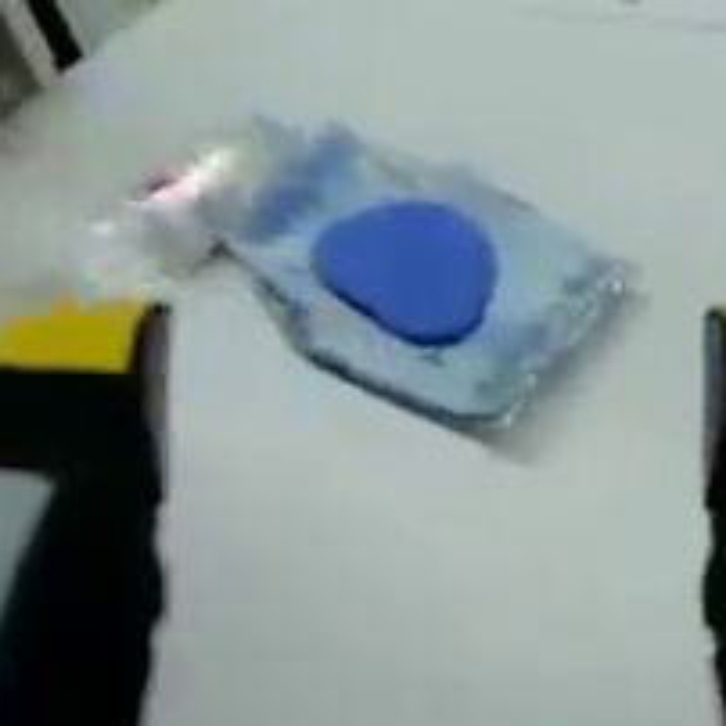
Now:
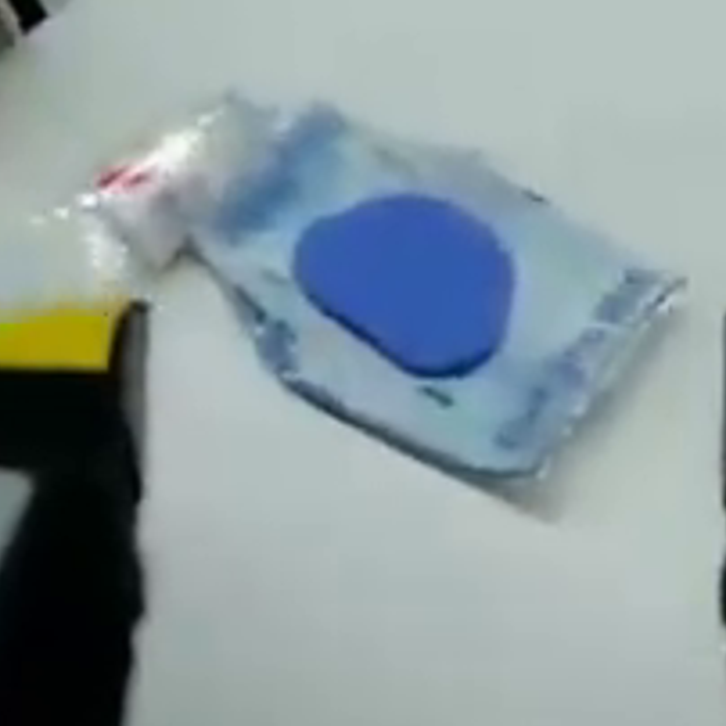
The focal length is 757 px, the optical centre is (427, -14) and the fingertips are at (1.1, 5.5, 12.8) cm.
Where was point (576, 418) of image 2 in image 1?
[540, 370]
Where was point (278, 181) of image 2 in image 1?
[300, 192]
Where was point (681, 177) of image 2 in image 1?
[644, 188]
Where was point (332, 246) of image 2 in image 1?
[344, 243]
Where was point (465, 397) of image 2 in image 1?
[453, 359]
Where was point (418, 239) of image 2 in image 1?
[418, 235]
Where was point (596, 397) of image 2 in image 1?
[558, 354]
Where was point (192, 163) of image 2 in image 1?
[225, 175]
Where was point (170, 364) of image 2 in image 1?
[193, 349]
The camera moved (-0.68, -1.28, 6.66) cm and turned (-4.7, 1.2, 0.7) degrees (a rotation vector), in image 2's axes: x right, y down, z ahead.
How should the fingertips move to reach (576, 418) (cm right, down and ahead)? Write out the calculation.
Same point in image 1: (540, 370)
Lens distortion: too large to triangulate
Depth by eye ≈ 21.9 cm
Right of the camera ≈ 5.0 cm
Down from the camera ≈ 14.4 cm
Offset = (right, down, depth) - fingertips = (5.0, 14.4, 21.9) - (1.1, 5.5, 12.8) = (3.9, 8.9, 9.1) cm
Between the fingers? no
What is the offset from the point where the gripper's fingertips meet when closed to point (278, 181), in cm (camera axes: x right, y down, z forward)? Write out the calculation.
Same point in image 1: (300, 192)
Lens distortion: small
Without the rotation = (300, 192) rotated by (4.7, -1.2, -0.7) degrees = (288, 129)
Shift in y = 129 - 181 = -52 px
Pixels from centre = 129 - (-14) = 143 px
Depth = (focal length * move down - pixels from centre * move ahead) / shift = (757 * (-1.28) - 143 * 6.66) / (-52) = (-968.96 - 952.38) / (-52) = -1921.34 / (-52) = 36.9 cm
Right of the camera ≈ -7.5 cm
Down from the camera ≈ 9.9 cm
Offset = (right, down, depth) - fingertips = (-7.5, 9.9, 36.9) - (1.1, 5.5, 12.8) = (-8.6, 4.4, 24.1) cm
Between the fingers? no
